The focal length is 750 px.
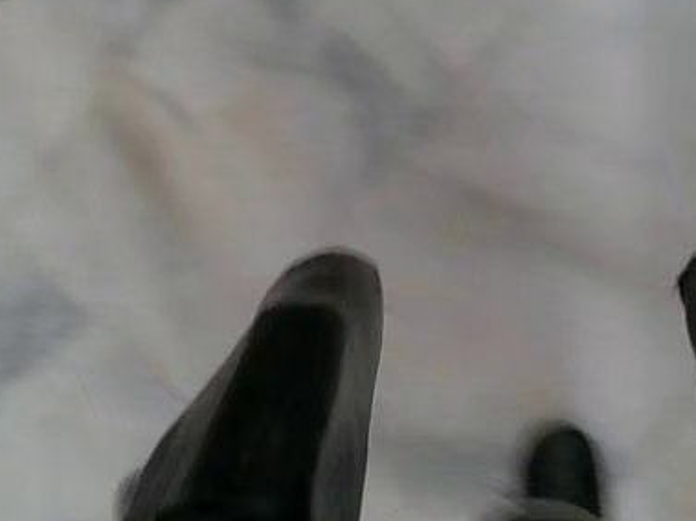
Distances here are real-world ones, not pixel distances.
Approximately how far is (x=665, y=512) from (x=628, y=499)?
2.8 centimetres

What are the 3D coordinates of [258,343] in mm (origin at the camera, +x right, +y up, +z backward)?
(-8, -8, -72)

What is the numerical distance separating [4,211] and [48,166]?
0.07m

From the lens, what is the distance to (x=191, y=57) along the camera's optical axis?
2.472 ft

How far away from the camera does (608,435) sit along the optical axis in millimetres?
582

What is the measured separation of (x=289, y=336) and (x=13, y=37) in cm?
85.0

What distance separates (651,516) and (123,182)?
1.873 feet

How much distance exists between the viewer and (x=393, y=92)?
668 mm

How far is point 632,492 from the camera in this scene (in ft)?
1.87

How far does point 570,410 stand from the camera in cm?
59.3

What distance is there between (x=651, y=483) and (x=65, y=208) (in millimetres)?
608

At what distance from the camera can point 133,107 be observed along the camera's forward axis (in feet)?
2.52

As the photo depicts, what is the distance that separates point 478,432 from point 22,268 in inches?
19.28

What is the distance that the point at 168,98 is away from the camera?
29.80 inches

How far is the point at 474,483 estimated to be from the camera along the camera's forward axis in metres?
0.61

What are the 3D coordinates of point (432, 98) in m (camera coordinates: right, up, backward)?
(0.076, 0.145, -0.652)

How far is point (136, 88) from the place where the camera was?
2.519ft

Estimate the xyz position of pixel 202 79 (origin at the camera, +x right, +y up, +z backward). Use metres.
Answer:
(-0.143, 0.181, -0.748)
